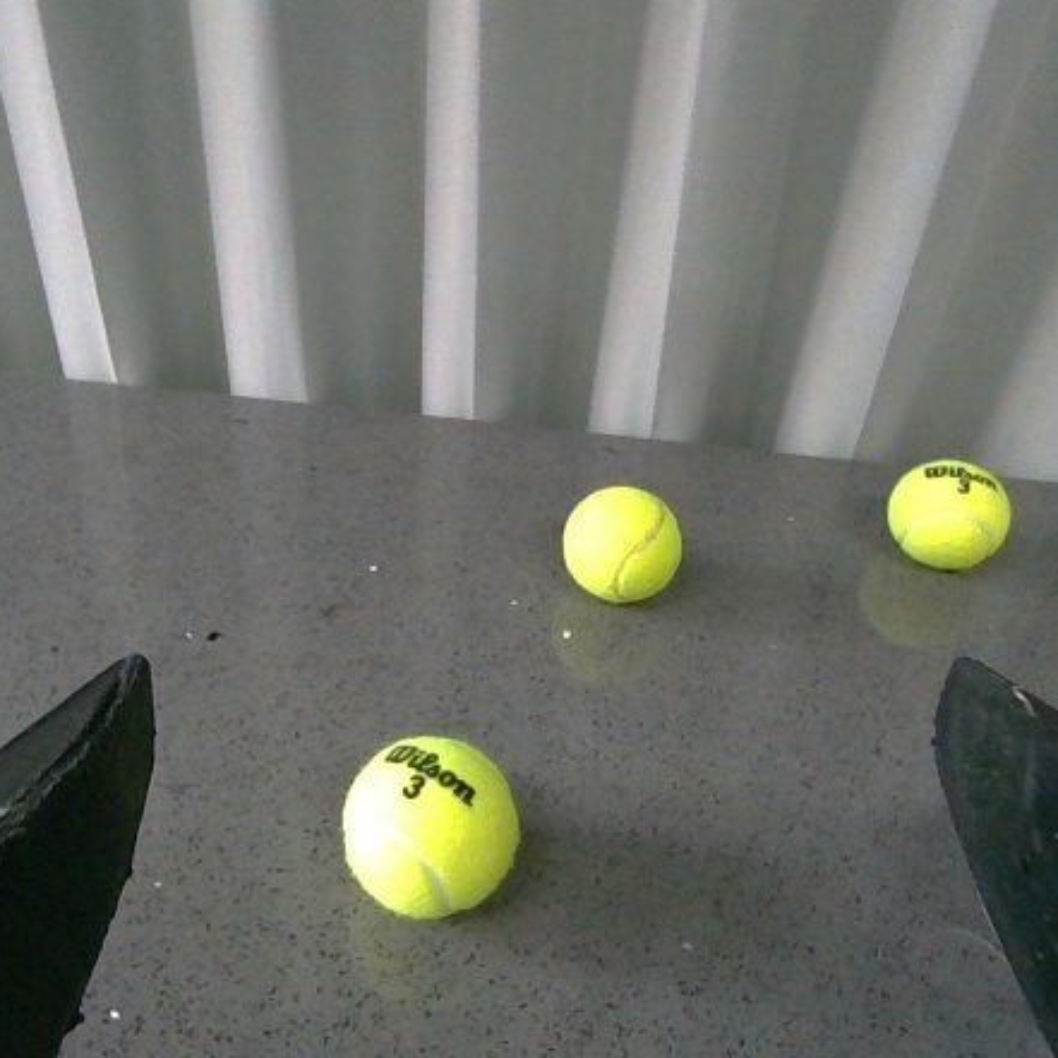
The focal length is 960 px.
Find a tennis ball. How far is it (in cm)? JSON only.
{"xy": [433, 824], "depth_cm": 34.5}
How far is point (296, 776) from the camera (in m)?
0.43
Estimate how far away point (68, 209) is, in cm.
70.0
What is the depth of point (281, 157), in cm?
65.6
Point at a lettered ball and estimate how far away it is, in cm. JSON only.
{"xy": [948, 507], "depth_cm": 57.6}
